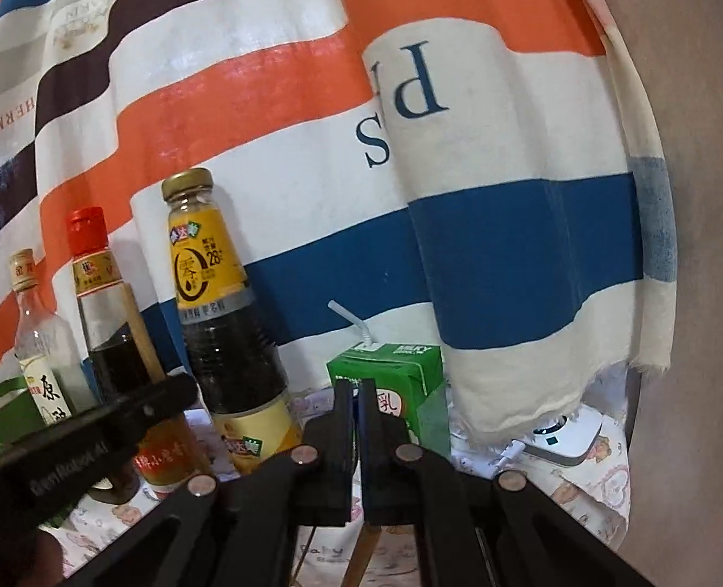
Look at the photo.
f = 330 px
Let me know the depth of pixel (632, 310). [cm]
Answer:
15.2
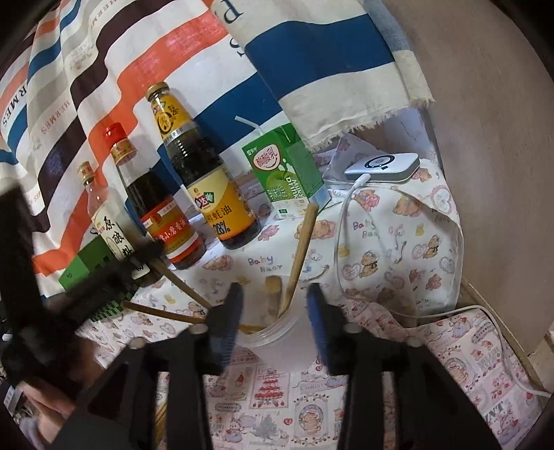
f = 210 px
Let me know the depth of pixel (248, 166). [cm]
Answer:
28.6
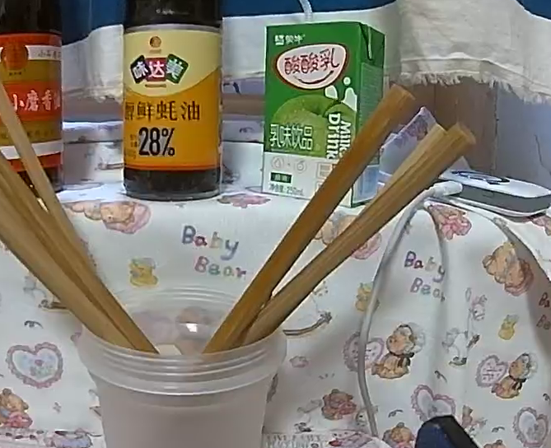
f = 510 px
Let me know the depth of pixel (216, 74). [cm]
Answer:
28.0
